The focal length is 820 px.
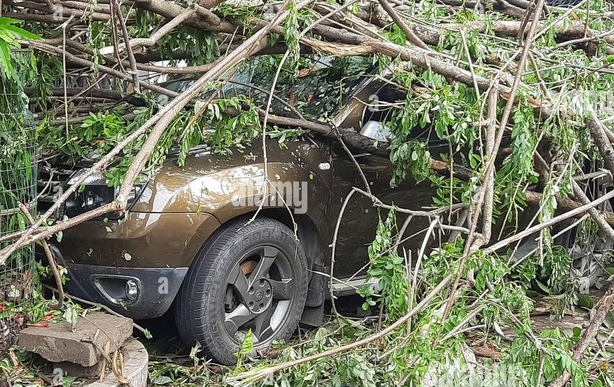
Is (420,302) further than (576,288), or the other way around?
(576,288)

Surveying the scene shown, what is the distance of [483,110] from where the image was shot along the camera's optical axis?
454 cm

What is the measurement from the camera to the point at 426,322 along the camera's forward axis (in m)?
3.73

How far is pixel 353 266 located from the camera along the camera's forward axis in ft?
17.8

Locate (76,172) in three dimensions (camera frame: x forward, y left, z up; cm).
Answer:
(465, 132, 12)

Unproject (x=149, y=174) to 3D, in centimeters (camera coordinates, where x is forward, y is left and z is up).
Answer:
(441, 86, 10)

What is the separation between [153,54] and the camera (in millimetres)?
4932

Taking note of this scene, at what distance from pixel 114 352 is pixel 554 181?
8.64 ft

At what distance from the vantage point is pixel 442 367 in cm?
381

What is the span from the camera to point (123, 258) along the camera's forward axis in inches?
176

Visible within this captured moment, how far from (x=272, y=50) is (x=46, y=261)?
1.83 m

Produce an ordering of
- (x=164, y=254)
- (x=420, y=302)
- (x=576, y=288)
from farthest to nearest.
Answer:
(x=576, y=288) → (x=164, y=254) → (x=420, y=302)

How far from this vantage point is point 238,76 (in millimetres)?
5613

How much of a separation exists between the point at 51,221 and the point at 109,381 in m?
0.93

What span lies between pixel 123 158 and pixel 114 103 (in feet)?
4.62

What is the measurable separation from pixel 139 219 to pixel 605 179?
341cm

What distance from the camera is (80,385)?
415cm

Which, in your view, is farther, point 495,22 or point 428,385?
point 495,22

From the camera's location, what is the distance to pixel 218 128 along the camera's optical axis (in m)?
4.52

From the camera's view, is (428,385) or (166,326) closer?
(428,385)

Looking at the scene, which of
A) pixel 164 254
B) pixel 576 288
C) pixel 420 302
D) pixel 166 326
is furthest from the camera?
pixel 576 288

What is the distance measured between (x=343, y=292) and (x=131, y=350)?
1538 mm

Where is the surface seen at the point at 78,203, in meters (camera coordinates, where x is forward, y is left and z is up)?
(4.65, 1.32, -0.06)
